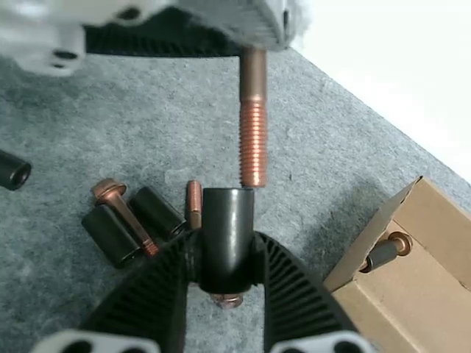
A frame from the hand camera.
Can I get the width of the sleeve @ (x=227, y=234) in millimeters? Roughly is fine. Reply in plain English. About 18 millimeters, judging by the image.
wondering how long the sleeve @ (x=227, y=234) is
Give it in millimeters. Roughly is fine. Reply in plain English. Roughly 36 millimeters.
